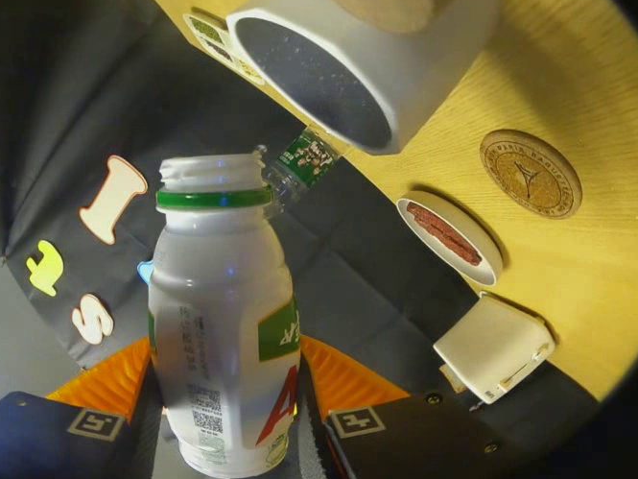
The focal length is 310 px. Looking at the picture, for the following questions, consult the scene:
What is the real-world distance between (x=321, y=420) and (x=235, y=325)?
4.2 cm

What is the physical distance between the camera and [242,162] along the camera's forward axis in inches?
3.37

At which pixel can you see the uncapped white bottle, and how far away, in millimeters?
[224, 323], 85 millimeters

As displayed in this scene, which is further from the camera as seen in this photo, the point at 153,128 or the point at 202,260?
the point at 153,128

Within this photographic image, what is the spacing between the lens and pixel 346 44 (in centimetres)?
7.2

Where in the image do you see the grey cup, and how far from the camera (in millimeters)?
(377,54), 74 millimeters

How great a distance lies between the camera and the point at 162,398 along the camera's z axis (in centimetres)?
9.7

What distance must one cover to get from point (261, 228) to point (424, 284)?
715 mm

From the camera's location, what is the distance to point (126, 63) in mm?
594

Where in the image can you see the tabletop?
[598,237]

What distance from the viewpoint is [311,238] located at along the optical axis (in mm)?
739

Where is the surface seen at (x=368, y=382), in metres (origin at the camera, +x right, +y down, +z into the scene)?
(0.021, 0.057, 0.100)

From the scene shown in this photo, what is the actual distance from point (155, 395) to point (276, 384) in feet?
0.149

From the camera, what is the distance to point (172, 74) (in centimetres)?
65.5

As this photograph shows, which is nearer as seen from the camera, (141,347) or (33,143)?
(141,347)

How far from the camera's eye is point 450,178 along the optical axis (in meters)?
0.306

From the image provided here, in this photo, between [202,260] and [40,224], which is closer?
[202,260]

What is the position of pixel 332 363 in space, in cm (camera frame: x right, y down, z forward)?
(0.8, 5.4, 11.3)

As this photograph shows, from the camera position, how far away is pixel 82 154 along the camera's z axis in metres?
0.686

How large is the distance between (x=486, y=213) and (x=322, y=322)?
1.826 ft
